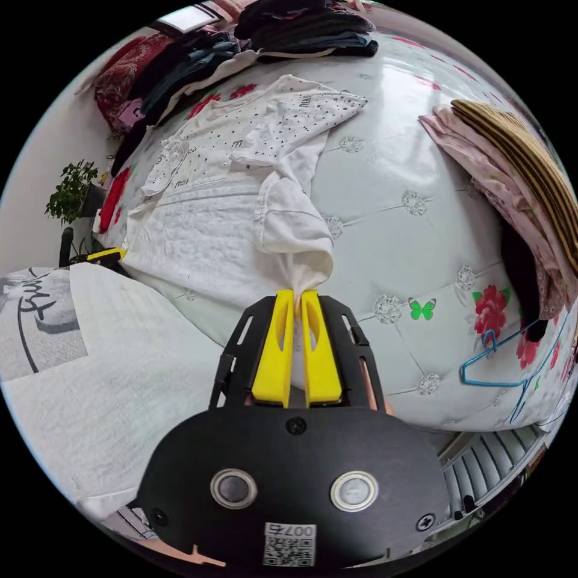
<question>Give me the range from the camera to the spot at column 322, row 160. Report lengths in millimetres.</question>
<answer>213</answer>
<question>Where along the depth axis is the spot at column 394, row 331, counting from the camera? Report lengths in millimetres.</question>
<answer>199</answer>
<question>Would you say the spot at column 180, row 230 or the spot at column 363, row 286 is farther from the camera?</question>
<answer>spot at column 180, row 230</answer>
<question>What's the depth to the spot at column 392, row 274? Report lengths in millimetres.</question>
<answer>198</answer>
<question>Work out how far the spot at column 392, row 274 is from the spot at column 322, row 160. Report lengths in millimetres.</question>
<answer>204</answer>
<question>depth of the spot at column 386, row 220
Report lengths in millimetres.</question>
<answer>195</answer>
